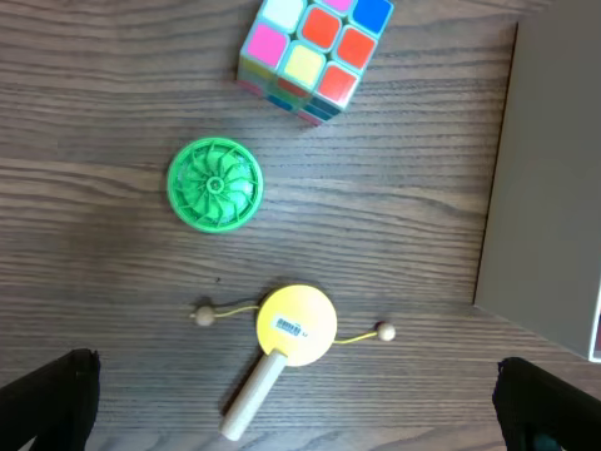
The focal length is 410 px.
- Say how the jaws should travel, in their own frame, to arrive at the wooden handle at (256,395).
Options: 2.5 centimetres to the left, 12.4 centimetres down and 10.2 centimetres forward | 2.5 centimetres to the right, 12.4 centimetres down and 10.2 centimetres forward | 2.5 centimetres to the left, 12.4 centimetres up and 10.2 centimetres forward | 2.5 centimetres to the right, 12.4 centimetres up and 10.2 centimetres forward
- 2.5 centimetres to the left, 12.4 centimetres down and 10.2 centimetres forward
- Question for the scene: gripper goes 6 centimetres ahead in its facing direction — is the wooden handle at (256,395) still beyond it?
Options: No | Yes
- Yes
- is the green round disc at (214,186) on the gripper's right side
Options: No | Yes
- No
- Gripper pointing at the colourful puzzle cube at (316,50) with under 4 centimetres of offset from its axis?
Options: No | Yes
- No
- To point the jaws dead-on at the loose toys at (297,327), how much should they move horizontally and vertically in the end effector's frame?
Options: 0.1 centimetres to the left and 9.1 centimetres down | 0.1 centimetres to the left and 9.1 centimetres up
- 0.1 centimetres to the left and 9.1 centimetres down
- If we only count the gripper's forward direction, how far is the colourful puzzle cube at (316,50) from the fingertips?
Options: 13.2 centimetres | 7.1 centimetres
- 13.2 centimetres
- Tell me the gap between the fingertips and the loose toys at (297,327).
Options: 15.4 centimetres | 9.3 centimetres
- 15.4 centimetres
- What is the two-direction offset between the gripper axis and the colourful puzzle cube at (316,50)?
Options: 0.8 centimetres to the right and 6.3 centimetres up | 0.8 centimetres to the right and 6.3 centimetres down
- 0.8 centimetres to the right and 6.3 centimetres up
